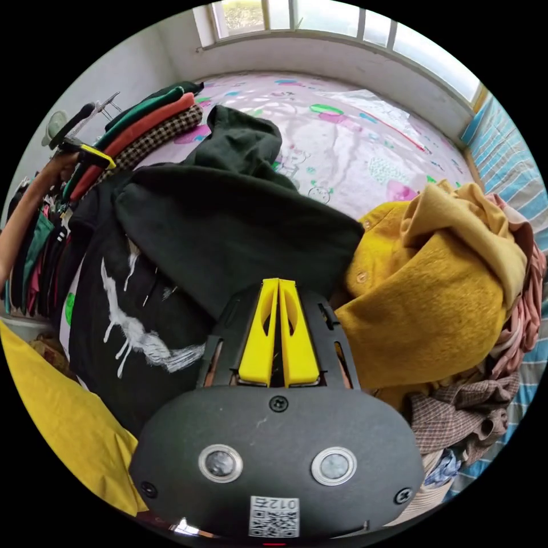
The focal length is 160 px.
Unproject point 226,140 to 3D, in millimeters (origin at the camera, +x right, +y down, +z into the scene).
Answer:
(-104, -296, 249)

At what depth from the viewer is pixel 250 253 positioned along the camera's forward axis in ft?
0.716

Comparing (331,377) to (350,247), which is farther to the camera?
(350,247)

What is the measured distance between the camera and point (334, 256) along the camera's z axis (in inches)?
7.78

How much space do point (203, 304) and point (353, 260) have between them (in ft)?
0.716

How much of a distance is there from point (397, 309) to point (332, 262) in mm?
98

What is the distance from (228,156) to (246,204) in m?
0.137

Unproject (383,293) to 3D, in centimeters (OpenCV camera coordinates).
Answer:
(10.9, 1.3, 13.9)

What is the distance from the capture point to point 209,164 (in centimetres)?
22.8

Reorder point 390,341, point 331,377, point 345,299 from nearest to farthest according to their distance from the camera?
point 331,377 → point 390,341 → point 345,299

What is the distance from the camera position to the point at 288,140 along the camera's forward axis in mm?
326

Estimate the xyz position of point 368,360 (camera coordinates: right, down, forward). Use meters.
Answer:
(0.122, 0.105, 0.173)

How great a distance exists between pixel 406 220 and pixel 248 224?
24.2 centimetres

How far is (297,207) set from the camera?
198mm

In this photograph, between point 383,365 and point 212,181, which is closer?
point 383,365

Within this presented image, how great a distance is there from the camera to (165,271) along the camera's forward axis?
0.731ft

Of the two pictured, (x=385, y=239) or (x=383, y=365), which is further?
(x=385, y=239)

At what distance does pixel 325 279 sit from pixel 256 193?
0.509ft

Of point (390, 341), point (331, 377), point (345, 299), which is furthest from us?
point (345, 299)

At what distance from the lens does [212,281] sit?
8.57 inches

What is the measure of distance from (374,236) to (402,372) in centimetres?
22.3

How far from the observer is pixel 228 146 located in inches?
9.80

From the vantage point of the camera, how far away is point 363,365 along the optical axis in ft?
0.589
